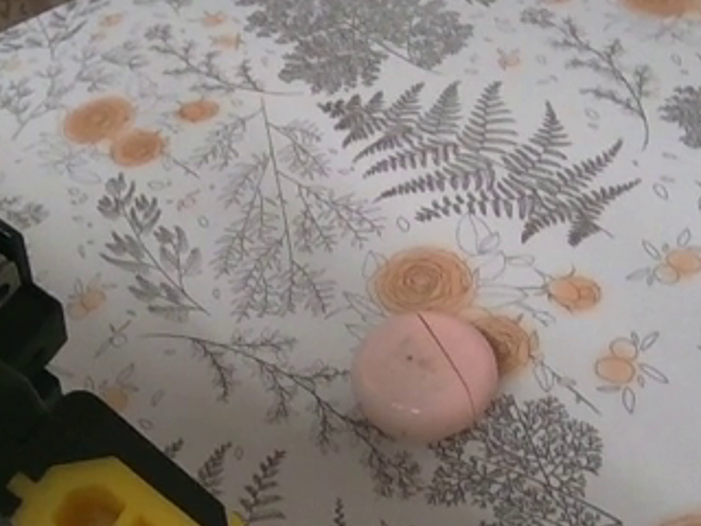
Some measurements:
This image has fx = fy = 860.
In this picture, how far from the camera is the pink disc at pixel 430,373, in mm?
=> It's about 285 millimeters away.
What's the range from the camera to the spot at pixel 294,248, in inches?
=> 14.4 inches or so.
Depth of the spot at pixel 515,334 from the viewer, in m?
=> Depth: 0.321 meters.
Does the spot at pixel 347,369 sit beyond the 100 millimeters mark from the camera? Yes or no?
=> yes
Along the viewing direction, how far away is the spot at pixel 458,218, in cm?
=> The depth is 36.9 centimeters.
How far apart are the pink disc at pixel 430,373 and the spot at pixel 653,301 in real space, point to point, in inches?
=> ~3.8 inches
